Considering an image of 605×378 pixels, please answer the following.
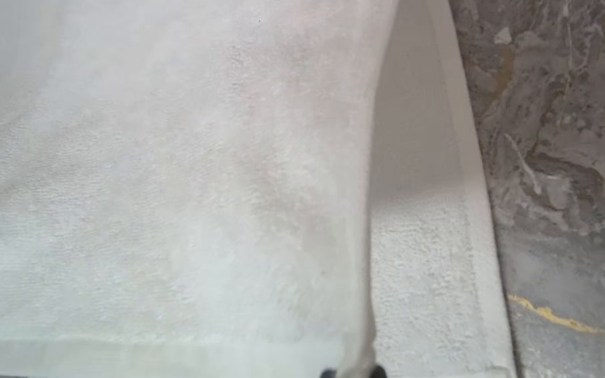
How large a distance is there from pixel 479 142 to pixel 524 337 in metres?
0.068

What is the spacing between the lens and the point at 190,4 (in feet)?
0.653

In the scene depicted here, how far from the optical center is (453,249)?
172mm

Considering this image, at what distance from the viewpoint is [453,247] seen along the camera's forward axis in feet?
0.563

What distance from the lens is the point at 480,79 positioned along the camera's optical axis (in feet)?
0.519

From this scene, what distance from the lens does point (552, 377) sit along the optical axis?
0.156 m

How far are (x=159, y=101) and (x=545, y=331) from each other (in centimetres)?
18.2

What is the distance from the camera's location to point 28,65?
11.93 inches

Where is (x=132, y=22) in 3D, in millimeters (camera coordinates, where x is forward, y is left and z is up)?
(225, 84, 79)

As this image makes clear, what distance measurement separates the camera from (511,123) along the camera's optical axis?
15.4 centimetres

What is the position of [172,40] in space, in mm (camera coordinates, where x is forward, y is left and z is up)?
(205, 58, 65)

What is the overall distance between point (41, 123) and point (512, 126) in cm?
25.3

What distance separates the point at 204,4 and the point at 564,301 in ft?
0.591

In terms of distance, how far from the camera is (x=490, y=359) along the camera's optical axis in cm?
16.8

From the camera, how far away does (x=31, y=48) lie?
11.90 inches

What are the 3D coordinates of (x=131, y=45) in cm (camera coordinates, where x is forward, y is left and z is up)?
(22.4, 8.3, 6.8)
